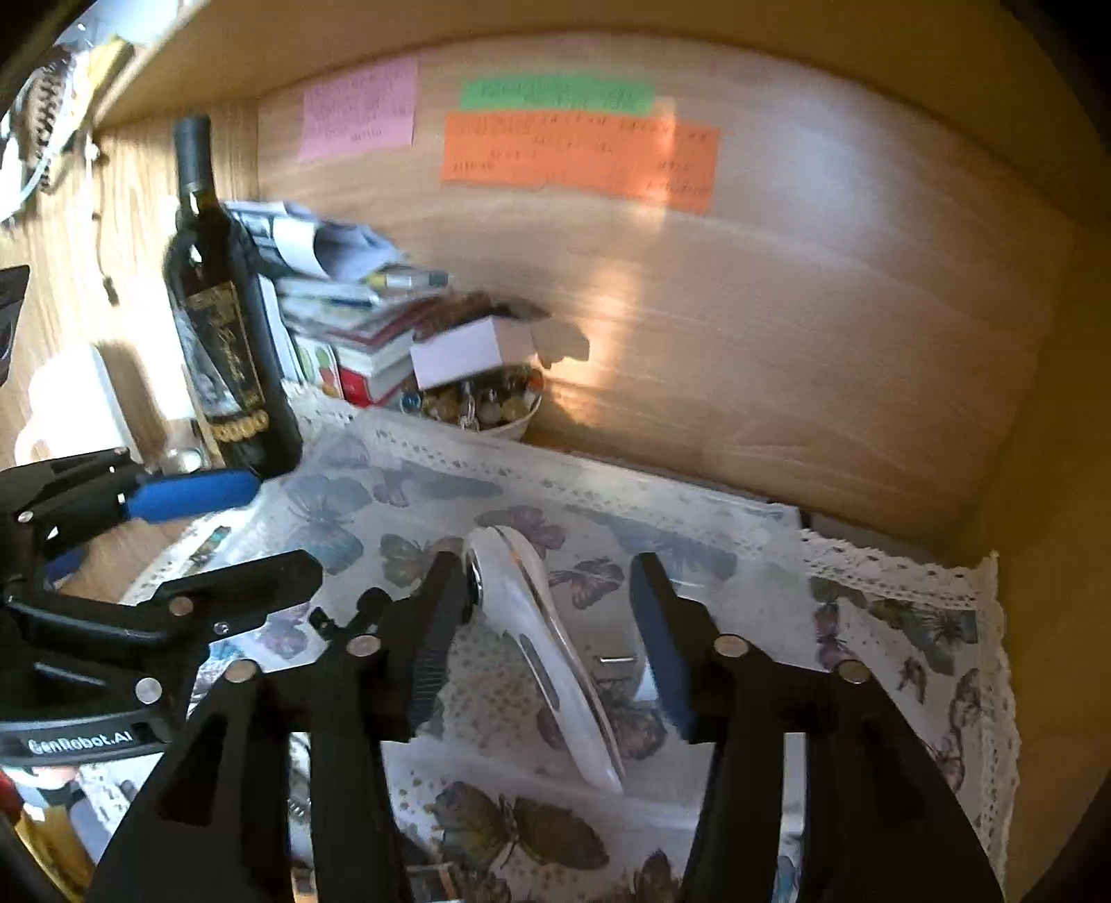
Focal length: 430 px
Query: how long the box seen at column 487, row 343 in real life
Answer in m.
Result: close to 0.092 m
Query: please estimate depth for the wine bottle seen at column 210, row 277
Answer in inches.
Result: Looks like 7.5 in.
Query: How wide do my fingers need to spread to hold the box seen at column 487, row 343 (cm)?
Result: 3.4 cm or so.
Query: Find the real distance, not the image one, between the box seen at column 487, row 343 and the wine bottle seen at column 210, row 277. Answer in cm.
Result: Around 19.7 cm.
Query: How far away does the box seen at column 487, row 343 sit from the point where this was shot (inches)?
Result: It's 10.9 in away.
